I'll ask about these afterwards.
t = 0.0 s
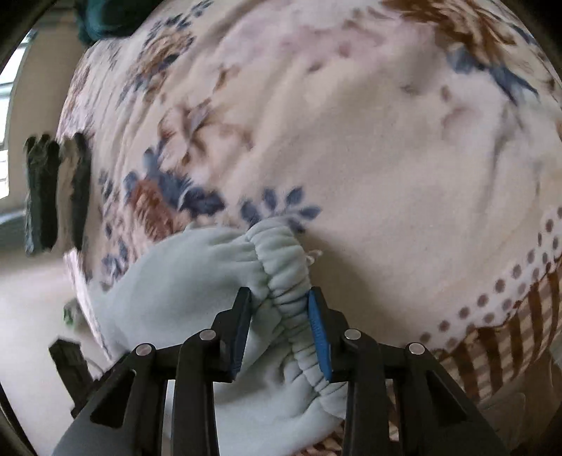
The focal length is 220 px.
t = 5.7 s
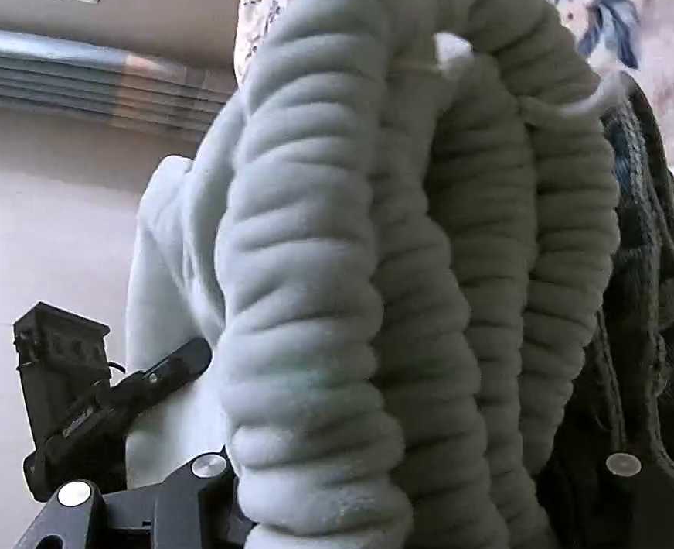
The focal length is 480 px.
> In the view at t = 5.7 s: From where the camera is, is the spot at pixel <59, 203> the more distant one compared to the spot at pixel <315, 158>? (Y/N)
Y
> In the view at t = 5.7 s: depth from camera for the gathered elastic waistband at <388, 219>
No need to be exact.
3 inches
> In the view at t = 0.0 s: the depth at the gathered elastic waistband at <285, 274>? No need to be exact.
4 inches
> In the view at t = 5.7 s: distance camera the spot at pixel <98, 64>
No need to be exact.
56 inches
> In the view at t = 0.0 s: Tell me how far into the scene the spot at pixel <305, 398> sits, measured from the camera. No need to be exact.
4 inches
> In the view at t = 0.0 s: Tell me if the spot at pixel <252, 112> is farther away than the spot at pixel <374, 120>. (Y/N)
Y
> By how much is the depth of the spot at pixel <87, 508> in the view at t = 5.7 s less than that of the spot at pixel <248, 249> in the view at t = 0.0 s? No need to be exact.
2 inches
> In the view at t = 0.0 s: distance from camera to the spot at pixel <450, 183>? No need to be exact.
4 inches
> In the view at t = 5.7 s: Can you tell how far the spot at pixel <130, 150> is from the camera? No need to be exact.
74 inches
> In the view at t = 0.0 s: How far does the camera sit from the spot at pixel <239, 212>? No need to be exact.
6 inches
